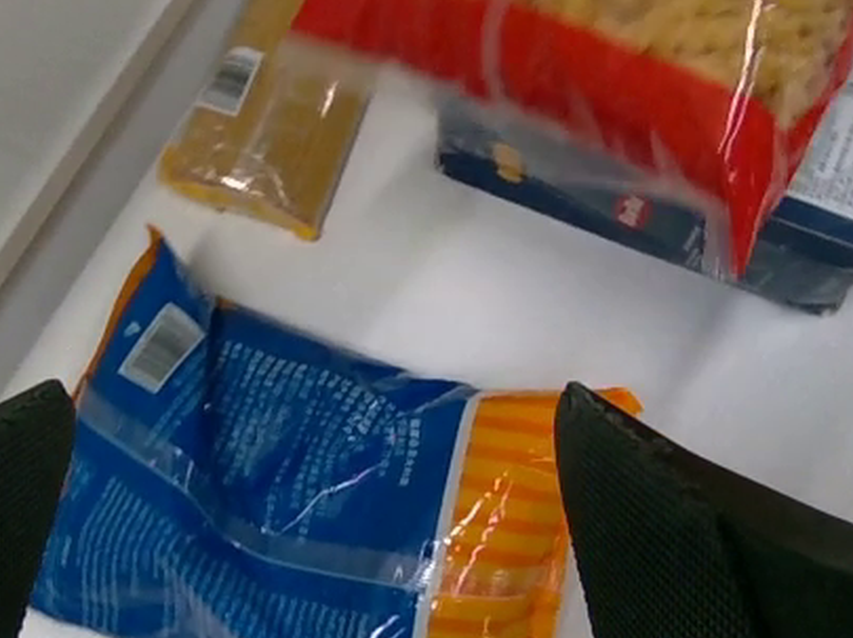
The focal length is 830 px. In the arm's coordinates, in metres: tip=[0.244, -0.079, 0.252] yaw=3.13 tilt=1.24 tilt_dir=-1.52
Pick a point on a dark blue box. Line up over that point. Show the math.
Dark blue box: at (839, 226)
Where the gripper would land: (405, 512)
Offset right in the image ~ 0.173 m
Offset up in the image ~ 0.106 m
Image right, in the arm's axes = (cos(yaw), sin(yaw)) = (cos(3.13), sin(3.13)) = (-1.000, 0.012)
Image up, in the arm's axes = (-sin(yaw), cos(yaw)) = (-0.012, -1.000)
Move = offset right * image right + offset up * image up = 0.173 * (-1.000, 0.012) + 0.106 * (-0.012, -1.000) = (-0.174, -0.104) m
Goal = tip + move = (0.244, -0.079) + (-0.174, -0.104) = (0.070, -0.183) m
Length of the move = sqrt((-0.174)**2 + (-0.104)**2) = 0.203 m
Lined up before the move (within 0.02 m)? 0.203 >= 0.02, so no
